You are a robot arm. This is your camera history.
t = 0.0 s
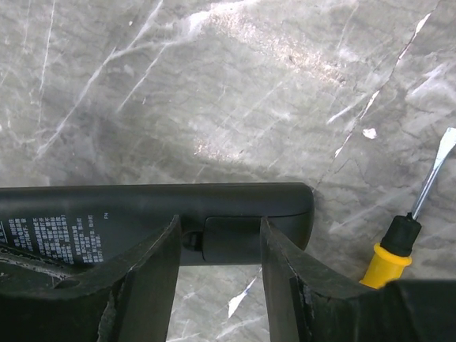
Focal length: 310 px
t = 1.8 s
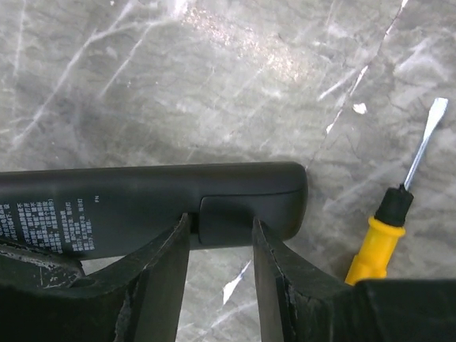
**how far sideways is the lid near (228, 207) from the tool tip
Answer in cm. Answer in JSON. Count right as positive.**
{"right_cm": 0.4}

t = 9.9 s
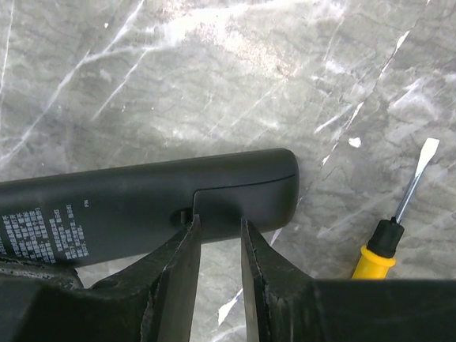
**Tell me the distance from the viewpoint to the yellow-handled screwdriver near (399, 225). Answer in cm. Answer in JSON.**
{"value_cm": 16.8}

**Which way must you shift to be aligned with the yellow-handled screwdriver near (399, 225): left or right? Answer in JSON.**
{"value": "right"}

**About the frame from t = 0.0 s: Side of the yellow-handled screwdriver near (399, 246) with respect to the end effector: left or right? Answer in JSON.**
{"value": "right"}

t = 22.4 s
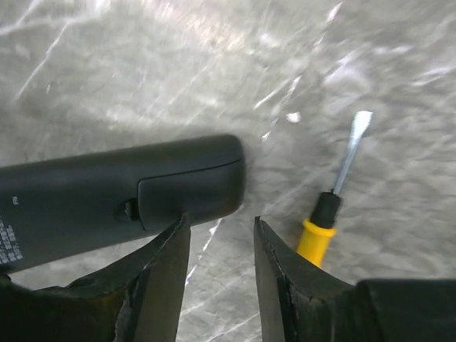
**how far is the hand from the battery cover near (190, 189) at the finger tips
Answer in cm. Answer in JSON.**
{"value_cm": 2.3}

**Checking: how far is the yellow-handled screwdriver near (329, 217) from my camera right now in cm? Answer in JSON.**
{"value_cm": 17.7}

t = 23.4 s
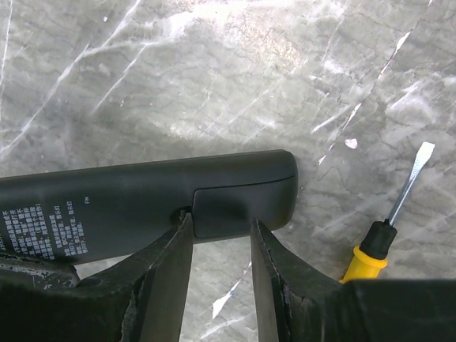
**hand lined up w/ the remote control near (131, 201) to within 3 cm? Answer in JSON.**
{"value": false}

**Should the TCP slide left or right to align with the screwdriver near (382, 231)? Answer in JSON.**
{"value": "right"}

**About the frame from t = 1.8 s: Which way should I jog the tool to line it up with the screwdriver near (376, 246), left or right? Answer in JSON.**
{"value": "right"}

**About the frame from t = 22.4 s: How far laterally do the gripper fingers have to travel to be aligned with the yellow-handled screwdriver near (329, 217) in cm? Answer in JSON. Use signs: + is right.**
{"right_cm": 6.0}

